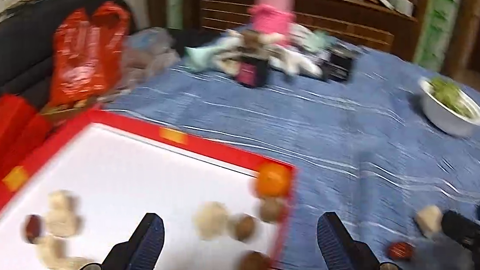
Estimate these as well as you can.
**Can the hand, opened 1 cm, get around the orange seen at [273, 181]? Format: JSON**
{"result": false}

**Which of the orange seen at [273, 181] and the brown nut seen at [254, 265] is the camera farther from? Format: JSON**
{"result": "orange"}

